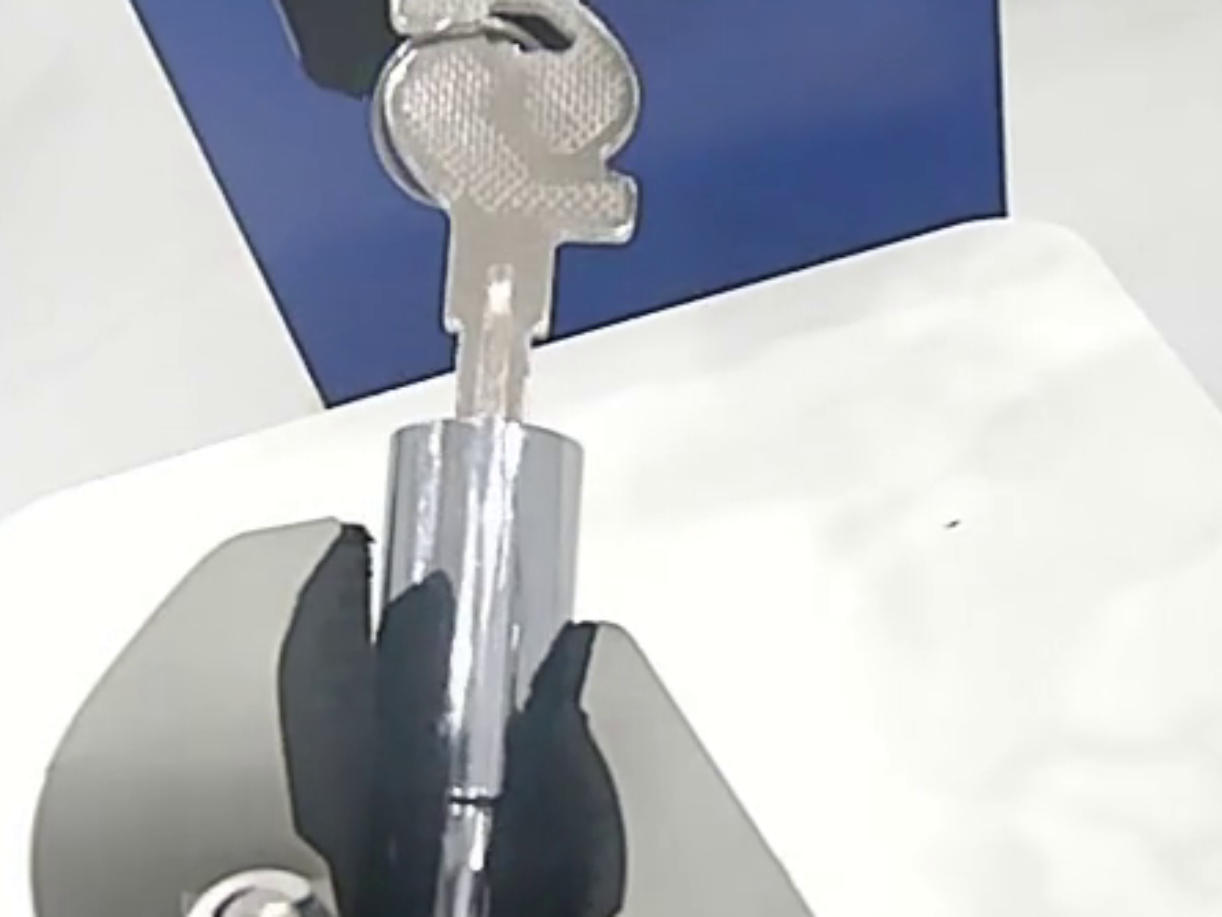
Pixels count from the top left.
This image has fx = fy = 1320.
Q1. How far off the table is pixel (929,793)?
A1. 0.0 centimetres.

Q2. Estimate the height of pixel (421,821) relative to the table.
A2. 29.2 centimetres.

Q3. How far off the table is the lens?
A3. 37.5 centimetres.

